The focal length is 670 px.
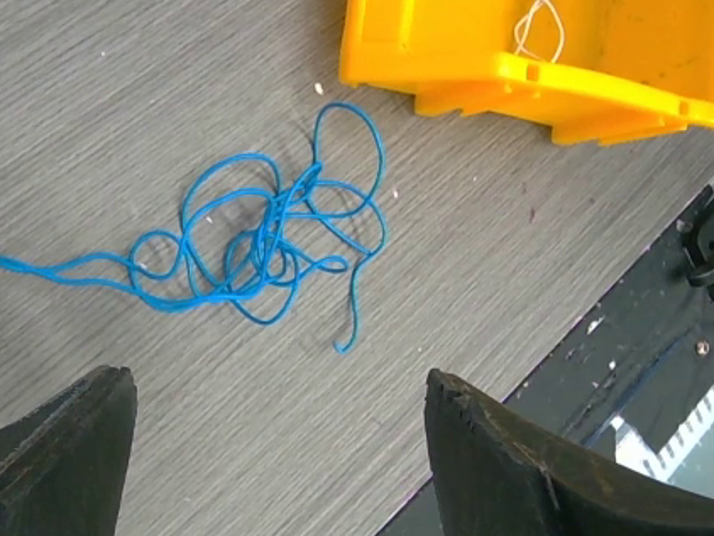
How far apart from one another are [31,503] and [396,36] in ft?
0.77

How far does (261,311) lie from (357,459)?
0.09m

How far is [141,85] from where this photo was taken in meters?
0.27

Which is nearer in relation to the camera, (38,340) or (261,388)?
(38,340)

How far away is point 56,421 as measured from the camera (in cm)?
10.1

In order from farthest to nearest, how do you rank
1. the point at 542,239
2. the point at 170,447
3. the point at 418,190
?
the point at 542,239, the point at 418,190, the point at 170,447

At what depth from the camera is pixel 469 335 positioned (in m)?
0.35

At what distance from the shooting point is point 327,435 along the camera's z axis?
30.9 cm

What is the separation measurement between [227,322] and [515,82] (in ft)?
0.50

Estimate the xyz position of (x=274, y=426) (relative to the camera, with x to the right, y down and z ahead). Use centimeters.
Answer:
(-3.7, 7.2, 29.6)

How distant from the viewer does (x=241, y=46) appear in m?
0.29

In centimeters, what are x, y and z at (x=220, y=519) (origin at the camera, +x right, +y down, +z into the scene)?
(-6.0, 11.1, 28.3)

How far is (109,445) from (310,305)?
0.18 m

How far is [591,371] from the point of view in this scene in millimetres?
395

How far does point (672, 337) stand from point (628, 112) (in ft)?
0.58

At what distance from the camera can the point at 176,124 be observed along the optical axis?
0.27 meters

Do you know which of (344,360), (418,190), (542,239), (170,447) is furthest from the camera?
(542,239)

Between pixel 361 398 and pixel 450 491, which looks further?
pixel 361 398

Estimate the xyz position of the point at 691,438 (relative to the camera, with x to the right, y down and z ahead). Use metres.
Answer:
(0.212, 0.109, 0.437)

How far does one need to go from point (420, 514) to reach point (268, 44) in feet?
0.78

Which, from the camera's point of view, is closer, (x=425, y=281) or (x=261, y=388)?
(x=261, y=388)

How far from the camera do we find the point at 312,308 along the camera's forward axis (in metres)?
0.30

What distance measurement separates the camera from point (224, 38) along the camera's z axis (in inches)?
11.16
